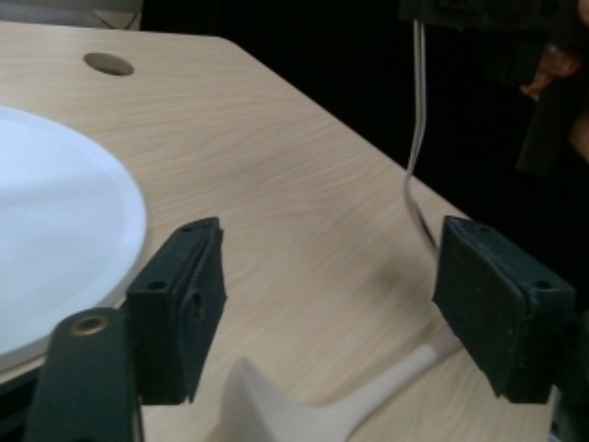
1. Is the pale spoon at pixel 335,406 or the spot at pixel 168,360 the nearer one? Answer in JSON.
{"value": "spot at pixel 168,360"}
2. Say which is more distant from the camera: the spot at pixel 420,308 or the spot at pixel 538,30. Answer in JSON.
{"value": "spot at pixel 420,308"}
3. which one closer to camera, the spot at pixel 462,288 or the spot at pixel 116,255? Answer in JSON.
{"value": "spot at pixel 462,288"}
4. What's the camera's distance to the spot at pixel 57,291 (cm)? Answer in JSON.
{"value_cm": 19.9}
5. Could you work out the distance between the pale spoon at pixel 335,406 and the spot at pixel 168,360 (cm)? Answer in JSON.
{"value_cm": 18.2}
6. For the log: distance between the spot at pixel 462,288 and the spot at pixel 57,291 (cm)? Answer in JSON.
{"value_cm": 19.3}
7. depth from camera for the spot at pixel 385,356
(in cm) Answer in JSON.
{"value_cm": 27.2}
